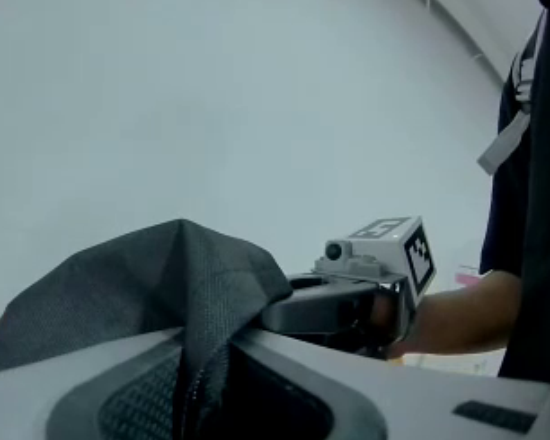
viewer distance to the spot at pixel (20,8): 0.440 meters
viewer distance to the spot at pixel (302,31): 0.948 meters
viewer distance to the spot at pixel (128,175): 0.675 meters
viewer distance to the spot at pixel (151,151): 0.707 meters
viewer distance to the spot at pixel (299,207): 0.982 meters
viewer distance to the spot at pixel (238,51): 0.823 meters
